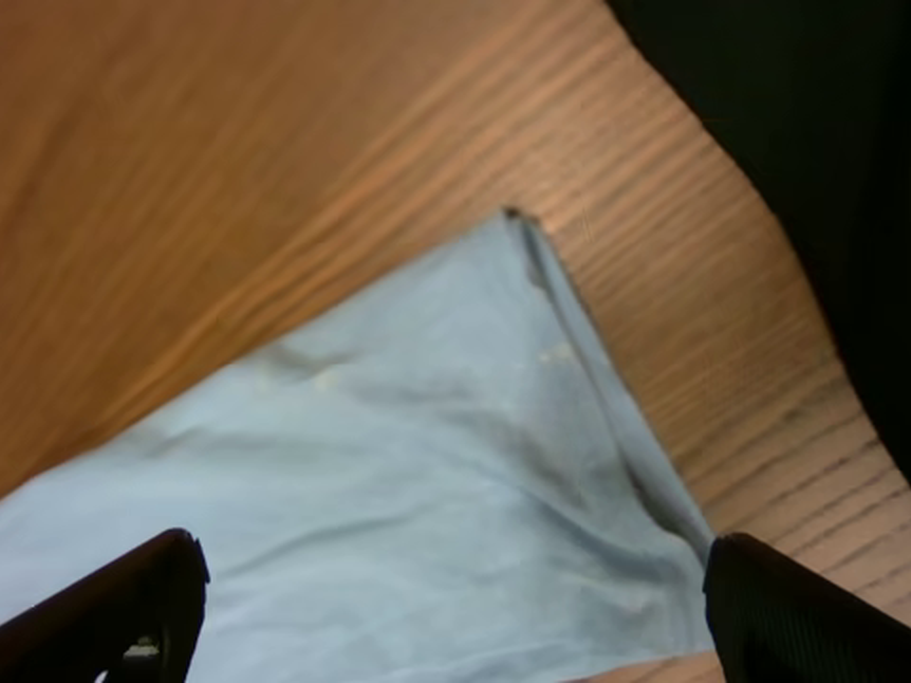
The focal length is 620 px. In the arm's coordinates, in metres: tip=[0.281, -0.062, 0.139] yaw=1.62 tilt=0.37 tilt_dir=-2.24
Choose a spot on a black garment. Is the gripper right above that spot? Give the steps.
Black garment: pixel (879, 103)
Where the gripper would land: (563, 362)
Error right in the image: about 0.092 m
Error up in the image: about 0.088 m
Image right, in the arm's axes = (cos(yaw), sin(yaw)) = (cos(1.62), sin(1.62)) = (-0.049, 0.999)
Image up, in the arm's axes = (-sin(yaw), cos(yaw)) = (-0.999, -0.049)
Move = error right * image right + error up * image up = 0.092 * (-0.049, 0.999) + 0.088 * (-0.999, -0.049) = (-0.092, 0.088) m
Goal = tip + move = (0.281, -0.062) + (-0.092, 0.088) = (0.189, 0.026) m
Distance to move = sqrt((-0.092)^2 + 0.088^2) = 0.127 m
Lined up (within 0.02 m)? 0.127 >= 0.02, so no
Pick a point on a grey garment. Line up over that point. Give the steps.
Grey garment: pixel (410, 467)
Where the gripper would land: (563, 362)
Error right in the image: about -0.063 m
Error up in the image: about -0.050 m
Image right, in the arm's axes = (cos(yaw), sin(yaw)) = (cos(1.62), sin(1.62)) = (-0.049, 0.999)
Image up, in the arm's axes = (-sin(yaw), cos(yaw)) = (-0.999, -0.049)
Move = error right * image right + error up * image up = -0.063 * (-0.049, 0.999) + (-0.050) * (-0.999, -0.049) = (0.053, -0.060) m
Goal = tip + move = (0.281, -0.062) + (0.053, -0.060) = (0.334, -0.122) m
Distance to move = sqrt(0.053^2 + (-0.060)^2) = 0.080 m
Lined up before moving (within 0.02 m)? 0.080 >= 0.02, so no
